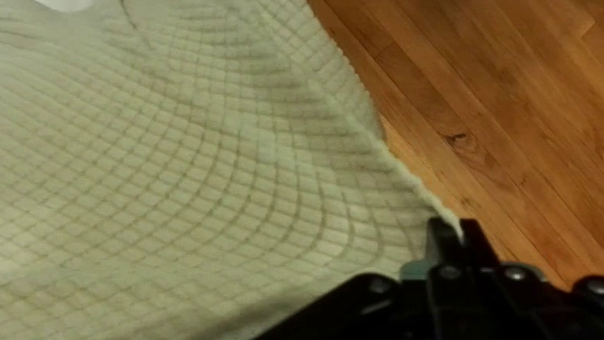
Input: Determine the distance from the surface at x=371, y=44 to the surface at x=484, y=205.
Output: Best guess: 0.384 metres.
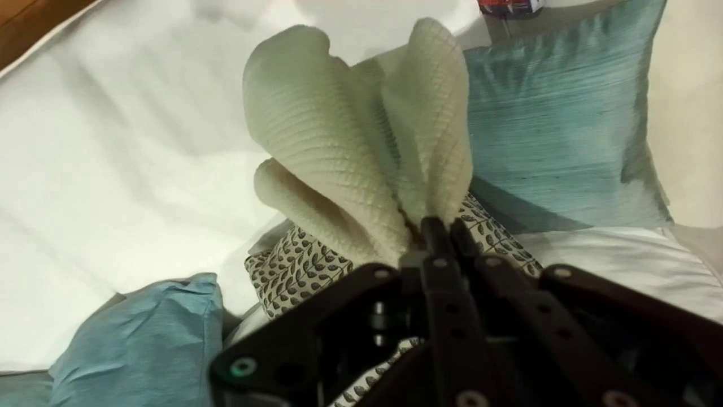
Input: Determine the distance from the surface at x=541, y=243 to the surface at x=623, y=239.
Output: Best guess: 0.132 metres.
